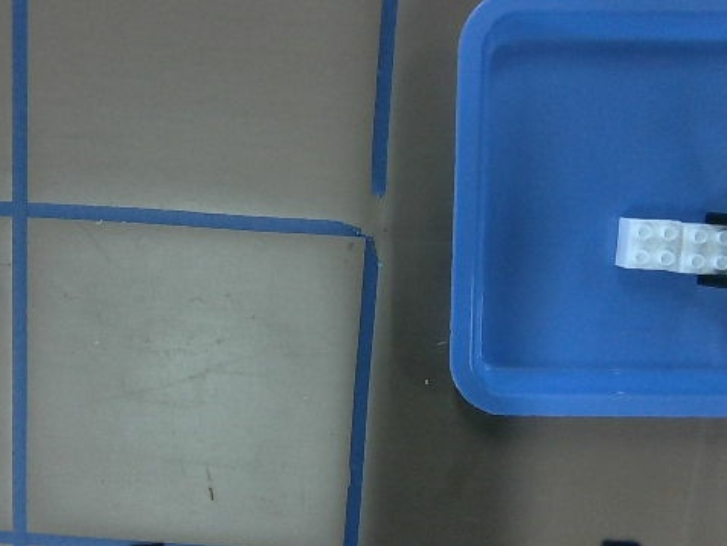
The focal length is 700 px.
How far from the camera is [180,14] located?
46.2cm

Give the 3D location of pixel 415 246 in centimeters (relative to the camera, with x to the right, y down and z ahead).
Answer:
(3.5, -1.8, 48.2)

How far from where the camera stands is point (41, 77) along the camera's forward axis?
46.5 centimetres

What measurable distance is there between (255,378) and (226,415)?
0.034m

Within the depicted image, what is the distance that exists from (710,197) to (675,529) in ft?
0.775

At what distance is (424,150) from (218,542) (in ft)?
1.039

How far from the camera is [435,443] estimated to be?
1.640 feet

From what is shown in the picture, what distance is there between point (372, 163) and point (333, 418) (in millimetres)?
180

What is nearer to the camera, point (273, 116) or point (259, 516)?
point (273, 116)

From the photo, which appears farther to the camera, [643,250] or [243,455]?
[243,455]

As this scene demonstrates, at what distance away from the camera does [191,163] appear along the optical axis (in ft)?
1.555

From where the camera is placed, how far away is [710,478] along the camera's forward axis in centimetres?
50.5

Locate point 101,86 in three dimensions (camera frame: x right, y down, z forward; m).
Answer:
(-0.175, -0.125, 0.467)

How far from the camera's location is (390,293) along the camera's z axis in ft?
1.595

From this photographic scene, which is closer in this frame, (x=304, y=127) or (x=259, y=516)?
(x=304, y=127)

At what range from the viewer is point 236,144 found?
1.551ft

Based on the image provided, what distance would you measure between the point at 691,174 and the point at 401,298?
20.7 cm

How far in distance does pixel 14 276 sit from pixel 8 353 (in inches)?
2.17

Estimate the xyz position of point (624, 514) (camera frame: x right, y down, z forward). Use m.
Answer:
(0.186, 0.173, 0.508)

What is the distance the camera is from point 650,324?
19.26 inches

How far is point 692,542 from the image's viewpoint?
511 mm
